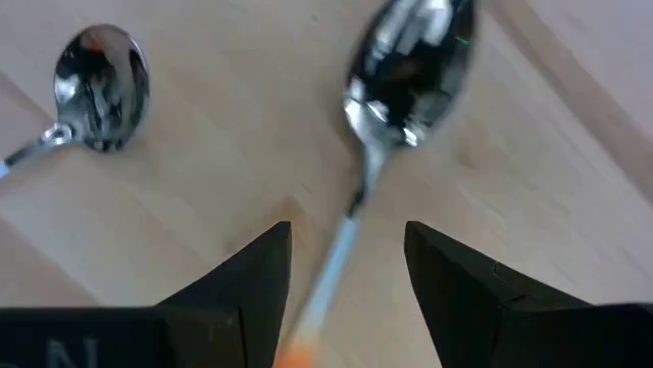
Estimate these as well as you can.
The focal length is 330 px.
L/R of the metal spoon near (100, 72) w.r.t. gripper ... Left
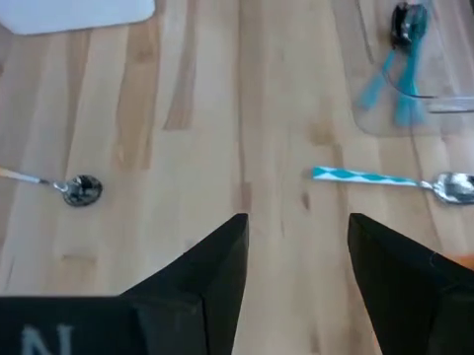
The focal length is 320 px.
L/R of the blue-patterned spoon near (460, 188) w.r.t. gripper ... Right
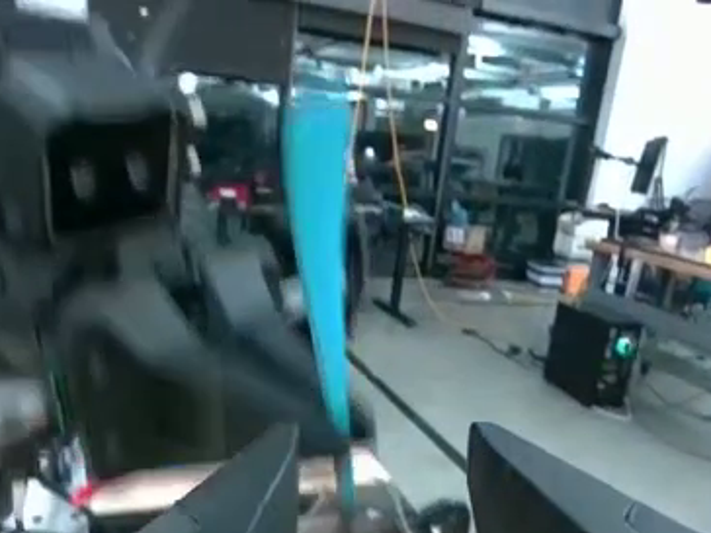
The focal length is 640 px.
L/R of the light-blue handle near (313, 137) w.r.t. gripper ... Left
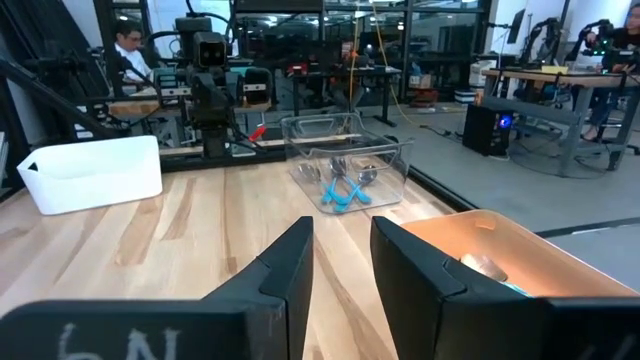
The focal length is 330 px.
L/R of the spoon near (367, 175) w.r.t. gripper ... Right
